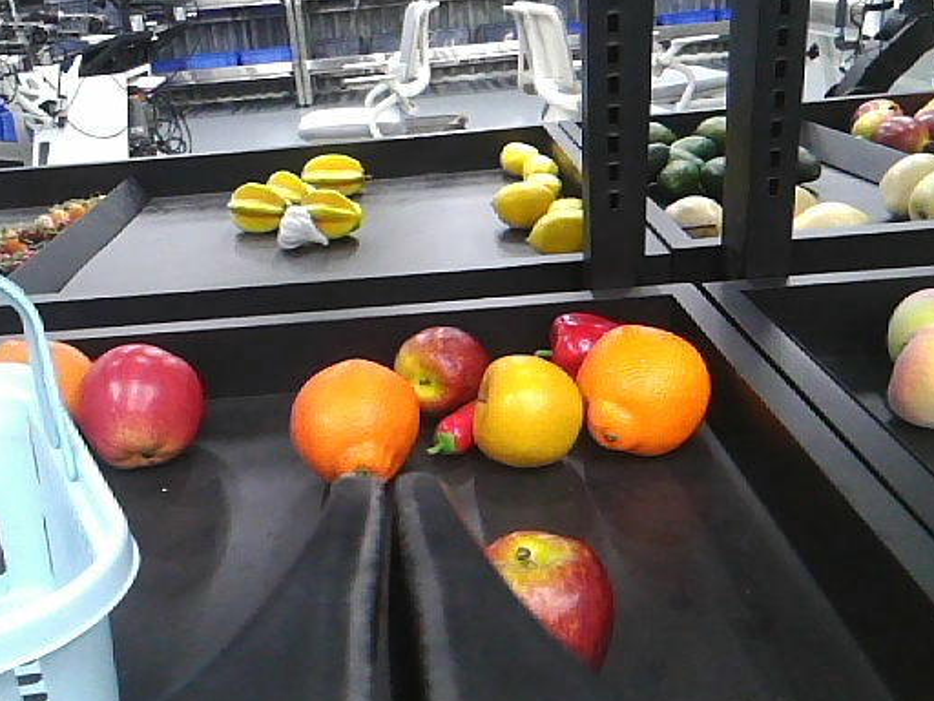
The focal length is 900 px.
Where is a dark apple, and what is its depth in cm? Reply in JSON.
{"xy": [141, 404], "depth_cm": 67.2}
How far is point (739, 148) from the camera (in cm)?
77.4
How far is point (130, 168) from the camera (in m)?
1.539
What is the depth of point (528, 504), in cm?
61.3
